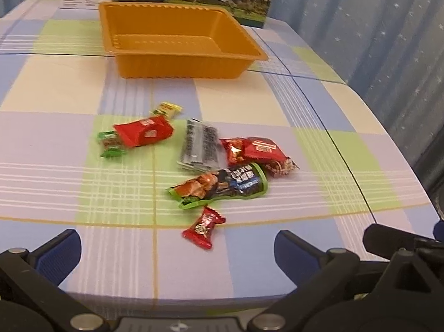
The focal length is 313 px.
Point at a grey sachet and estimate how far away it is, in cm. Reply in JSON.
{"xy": [200, 144], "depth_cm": 36.9}
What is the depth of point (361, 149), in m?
0.463
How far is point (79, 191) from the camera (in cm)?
31.6
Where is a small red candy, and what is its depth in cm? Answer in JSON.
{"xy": [204, 228], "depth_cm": 29.2}
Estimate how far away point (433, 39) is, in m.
0.820
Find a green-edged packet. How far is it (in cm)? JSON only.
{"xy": [220, 187], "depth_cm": 32.8}
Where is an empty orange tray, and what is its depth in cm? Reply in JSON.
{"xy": [178, 60], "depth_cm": 46.9}
